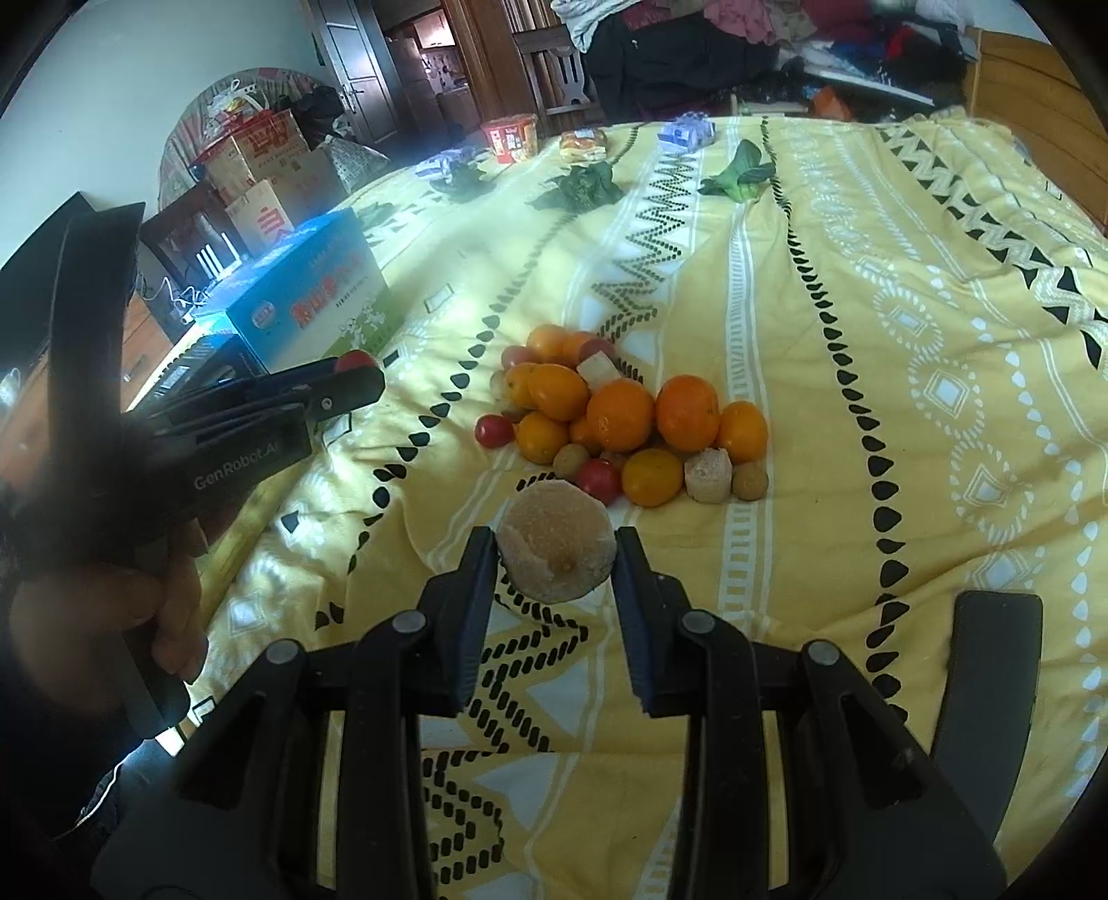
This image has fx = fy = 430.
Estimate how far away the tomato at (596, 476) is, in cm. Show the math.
Real span ≈ 2.9 cm
Endpoints: (581, 466), (620, 493)
Apparent span = √((620 - 581)² + (493 - 466)²) = 47 px
Distance from the camera = focal length · real span / apparent span = 430 · 2.9 / 47 = 26.5 cm
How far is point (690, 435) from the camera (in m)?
0.23
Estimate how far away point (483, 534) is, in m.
0.11
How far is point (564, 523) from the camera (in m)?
0.11
